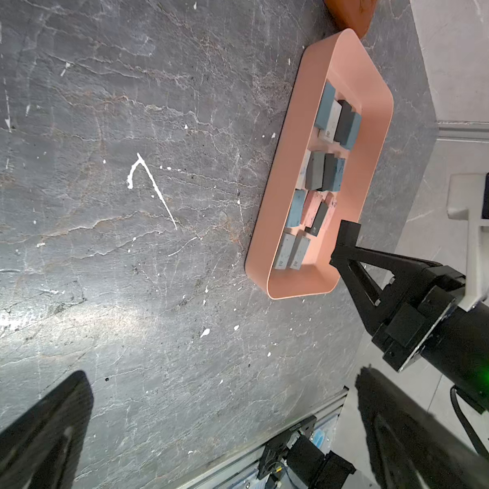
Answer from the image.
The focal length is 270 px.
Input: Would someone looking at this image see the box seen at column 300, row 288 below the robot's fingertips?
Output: No
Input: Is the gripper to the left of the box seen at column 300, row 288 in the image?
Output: Yes
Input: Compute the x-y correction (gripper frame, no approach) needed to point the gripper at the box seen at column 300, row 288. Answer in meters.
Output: Right 0.098 m; down 0.131 m
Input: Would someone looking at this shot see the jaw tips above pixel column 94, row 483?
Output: Yes
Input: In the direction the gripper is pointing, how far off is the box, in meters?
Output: 0.225 m
